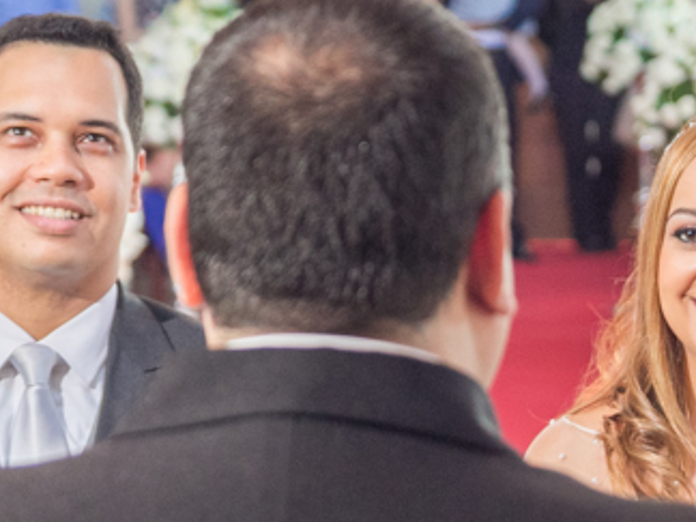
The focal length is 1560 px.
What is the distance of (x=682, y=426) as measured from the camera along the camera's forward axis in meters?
2.36

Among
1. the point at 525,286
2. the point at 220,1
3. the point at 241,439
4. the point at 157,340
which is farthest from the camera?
the point at 525,286

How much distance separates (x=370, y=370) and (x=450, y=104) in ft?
0.61

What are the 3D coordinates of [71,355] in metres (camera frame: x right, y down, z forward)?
(-0.37, 0.13, 2.09)

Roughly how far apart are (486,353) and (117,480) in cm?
28

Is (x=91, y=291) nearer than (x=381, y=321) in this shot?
No

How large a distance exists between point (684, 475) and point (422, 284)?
137 centimetres

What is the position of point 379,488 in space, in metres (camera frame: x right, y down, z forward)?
(0.02, 0.14, 0.98)

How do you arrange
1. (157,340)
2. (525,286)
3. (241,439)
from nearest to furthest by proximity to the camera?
(241,439) < (157,340) < (525,286)

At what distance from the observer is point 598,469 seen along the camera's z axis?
7.71 ft

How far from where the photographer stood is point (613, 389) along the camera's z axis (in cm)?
247

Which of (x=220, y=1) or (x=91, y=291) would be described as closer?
(x=91, y=291)

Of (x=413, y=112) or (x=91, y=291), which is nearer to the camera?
(x=413, y=112)

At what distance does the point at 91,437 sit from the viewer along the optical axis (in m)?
2.06

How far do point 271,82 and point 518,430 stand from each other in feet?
16.2

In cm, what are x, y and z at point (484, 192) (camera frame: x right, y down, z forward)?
(9, -5, 108)

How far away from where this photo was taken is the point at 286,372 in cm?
102

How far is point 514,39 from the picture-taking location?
32.9 feet

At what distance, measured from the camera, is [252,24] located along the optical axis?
42.0 inches

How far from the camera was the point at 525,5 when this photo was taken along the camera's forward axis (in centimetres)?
1007

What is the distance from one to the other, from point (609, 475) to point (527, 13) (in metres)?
8.02

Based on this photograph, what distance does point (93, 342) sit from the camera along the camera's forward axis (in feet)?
6.95

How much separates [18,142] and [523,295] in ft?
21.7
